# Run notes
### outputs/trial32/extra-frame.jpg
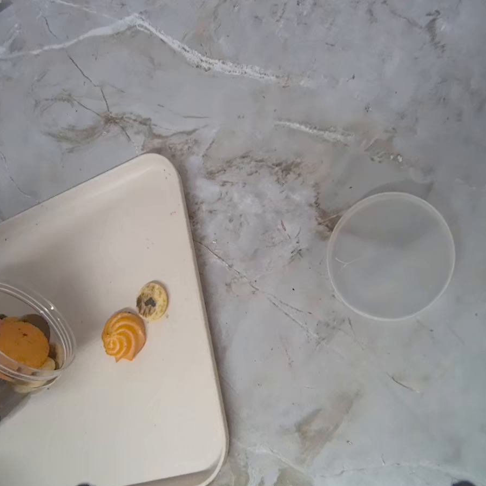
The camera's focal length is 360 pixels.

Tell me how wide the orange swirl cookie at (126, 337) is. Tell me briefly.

About 3.8 centimetres, judging by the image.

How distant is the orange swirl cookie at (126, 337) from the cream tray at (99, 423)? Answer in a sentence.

I'd say 7.9 centimetres.

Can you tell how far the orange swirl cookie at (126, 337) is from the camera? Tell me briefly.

Depth: 31.0 centimetres.

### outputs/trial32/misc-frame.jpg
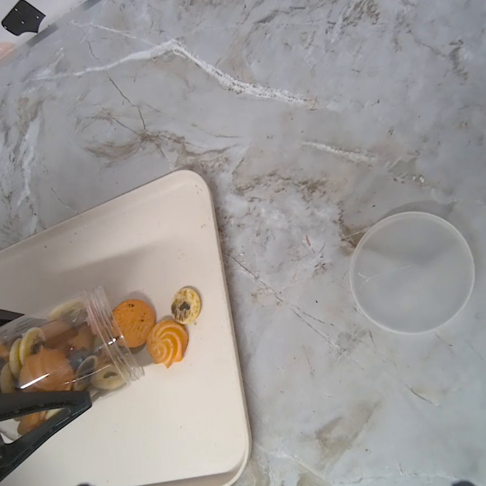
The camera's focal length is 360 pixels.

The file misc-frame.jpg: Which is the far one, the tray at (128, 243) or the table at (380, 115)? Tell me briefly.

The tray.

